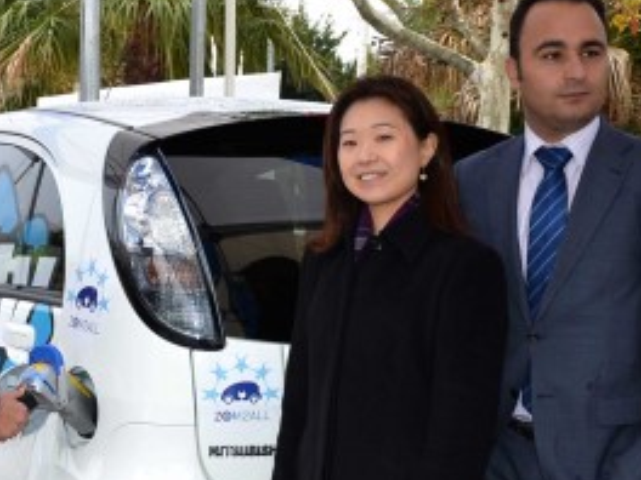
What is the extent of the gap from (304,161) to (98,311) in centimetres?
64

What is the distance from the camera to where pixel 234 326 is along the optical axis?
9.53 feet

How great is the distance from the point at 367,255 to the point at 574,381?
53 cm

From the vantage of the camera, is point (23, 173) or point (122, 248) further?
point (23, 173)

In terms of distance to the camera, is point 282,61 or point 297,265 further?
point 282,61

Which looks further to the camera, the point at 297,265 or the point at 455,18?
the point at 455,18

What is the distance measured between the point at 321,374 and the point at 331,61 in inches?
1238

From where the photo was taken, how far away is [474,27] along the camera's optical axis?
1253 centimetres

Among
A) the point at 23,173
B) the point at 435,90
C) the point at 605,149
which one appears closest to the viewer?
the point at 605,149

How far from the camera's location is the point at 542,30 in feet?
9.49

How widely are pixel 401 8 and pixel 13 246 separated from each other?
1457 centimetres

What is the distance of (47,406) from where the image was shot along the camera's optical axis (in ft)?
9.86

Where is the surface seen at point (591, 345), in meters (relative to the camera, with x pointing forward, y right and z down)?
(2.76, 0.56, 0.22)

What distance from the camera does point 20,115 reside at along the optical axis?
3.87m

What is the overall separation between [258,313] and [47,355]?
633 mm

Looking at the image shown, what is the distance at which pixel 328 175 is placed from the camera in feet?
8.93

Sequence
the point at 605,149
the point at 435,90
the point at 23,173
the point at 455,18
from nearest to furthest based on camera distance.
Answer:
the point at 605,149, the point at 23,173, the point at 455,18, the point at 435,90

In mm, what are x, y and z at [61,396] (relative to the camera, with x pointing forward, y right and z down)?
(3029, -615, 372)

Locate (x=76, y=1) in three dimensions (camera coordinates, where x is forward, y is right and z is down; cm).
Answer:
(1750, -329, -323)

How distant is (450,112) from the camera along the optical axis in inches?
681

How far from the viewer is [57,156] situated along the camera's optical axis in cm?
341

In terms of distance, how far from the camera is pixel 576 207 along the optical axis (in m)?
2.81

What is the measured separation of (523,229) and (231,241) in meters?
0.65
